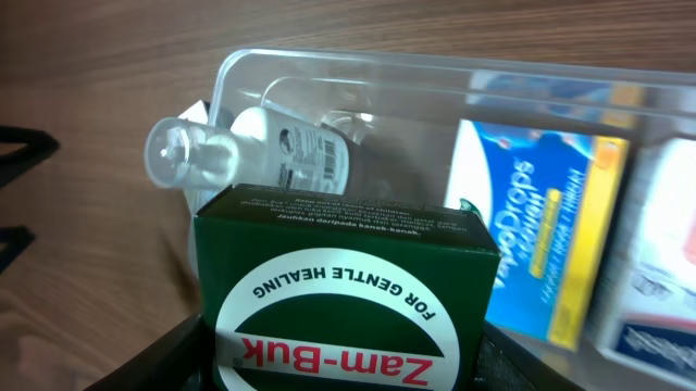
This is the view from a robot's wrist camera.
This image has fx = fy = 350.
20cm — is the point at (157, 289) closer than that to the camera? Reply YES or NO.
NO.
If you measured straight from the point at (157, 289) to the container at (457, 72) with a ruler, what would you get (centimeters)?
Best guess: 34.1cm.
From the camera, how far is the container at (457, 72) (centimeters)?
I'd say 16.8cm.
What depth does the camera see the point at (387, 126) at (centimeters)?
I'd estimate 25.7cm.
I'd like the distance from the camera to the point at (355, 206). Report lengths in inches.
3.4in, roughly.
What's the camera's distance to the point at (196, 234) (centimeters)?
7.3cm.
